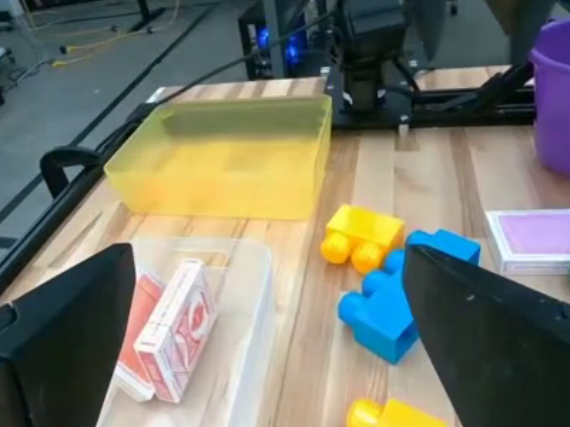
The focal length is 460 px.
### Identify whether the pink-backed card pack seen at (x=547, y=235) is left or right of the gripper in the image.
Right

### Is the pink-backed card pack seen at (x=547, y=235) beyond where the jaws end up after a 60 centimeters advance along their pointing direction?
No

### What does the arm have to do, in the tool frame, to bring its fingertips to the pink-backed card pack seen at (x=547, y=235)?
Right 26.5 centimeters, then down 12.0 centimeters, then forward 26.6 centimeters

